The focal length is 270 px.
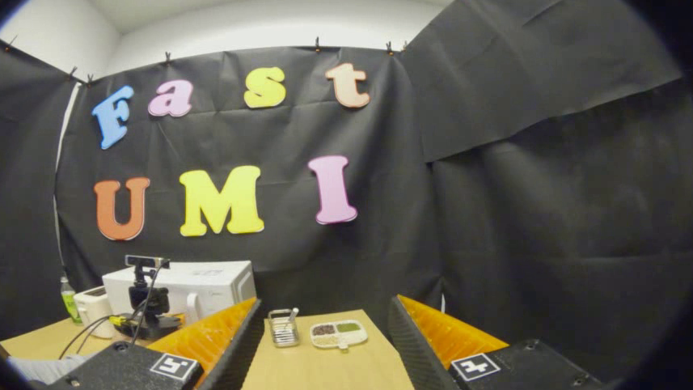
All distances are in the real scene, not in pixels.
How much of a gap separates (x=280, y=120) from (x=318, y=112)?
0.17 metres

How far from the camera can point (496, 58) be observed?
62.1cm

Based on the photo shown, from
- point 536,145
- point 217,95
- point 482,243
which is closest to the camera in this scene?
point 536,145

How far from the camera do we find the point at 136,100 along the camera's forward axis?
33.73 inches

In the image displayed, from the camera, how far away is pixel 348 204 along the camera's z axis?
1.03m

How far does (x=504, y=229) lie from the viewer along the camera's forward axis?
70.6 centimetres

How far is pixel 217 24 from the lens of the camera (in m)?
1.10

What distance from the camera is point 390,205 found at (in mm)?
1052

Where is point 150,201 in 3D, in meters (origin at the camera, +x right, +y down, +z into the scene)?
(-0.811, 0.028, 0.855)

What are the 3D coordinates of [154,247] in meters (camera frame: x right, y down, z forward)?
(-0.781, 0.247, 0.835)

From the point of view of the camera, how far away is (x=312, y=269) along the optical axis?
38.04 inches

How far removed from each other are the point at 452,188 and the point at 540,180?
1.321 feet

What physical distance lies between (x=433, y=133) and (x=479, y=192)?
1.164ft

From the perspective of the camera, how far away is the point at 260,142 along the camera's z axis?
1011 millimetres

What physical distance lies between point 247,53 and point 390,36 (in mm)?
828

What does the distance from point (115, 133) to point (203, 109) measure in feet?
1.52

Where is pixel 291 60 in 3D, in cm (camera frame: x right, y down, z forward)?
(-25.1, -75.5, 110.0)

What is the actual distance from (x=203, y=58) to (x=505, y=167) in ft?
4.68

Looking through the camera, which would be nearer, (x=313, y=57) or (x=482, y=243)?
(x=482, y=243)

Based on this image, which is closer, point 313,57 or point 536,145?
point 536,145

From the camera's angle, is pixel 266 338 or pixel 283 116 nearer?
pixel 266 338

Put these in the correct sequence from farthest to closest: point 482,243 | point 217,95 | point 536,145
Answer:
point 217,95 > point 482,243 > point 536,145

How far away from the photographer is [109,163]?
0.78 meters
